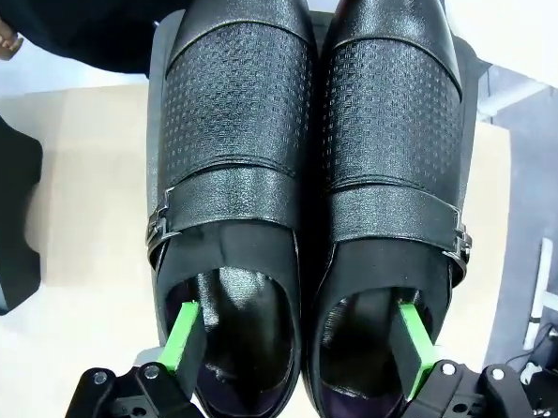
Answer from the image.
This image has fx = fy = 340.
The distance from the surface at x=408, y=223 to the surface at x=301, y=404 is 10.5 inches.
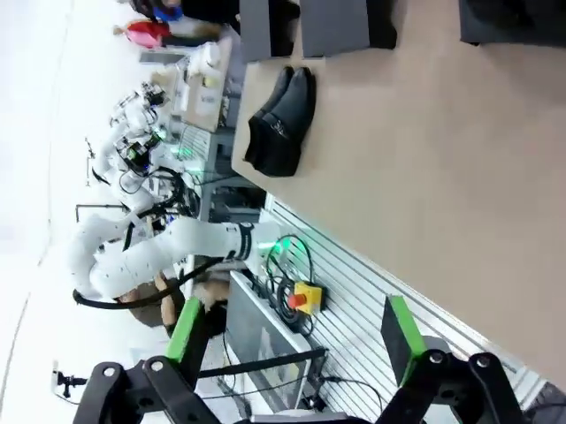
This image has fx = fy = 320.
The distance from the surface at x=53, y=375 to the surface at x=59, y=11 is 217.4 inches.
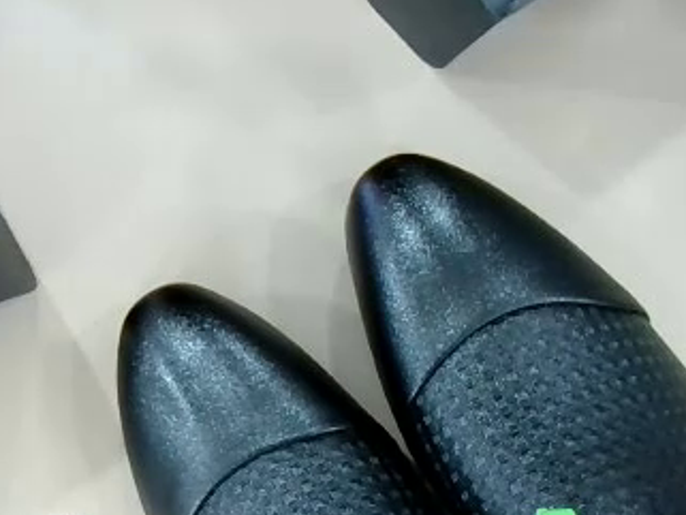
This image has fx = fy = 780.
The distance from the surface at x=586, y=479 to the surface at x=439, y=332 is 2.3 inches.
